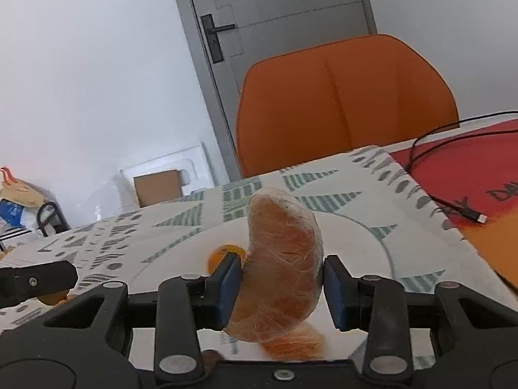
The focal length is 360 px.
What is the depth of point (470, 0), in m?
0.834
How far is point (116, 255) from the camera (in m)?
0.396
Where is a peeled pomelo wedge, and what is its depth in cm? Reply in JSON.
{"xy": [280, 290], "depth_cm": 12.4}
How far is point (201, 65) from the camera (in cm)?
158.7
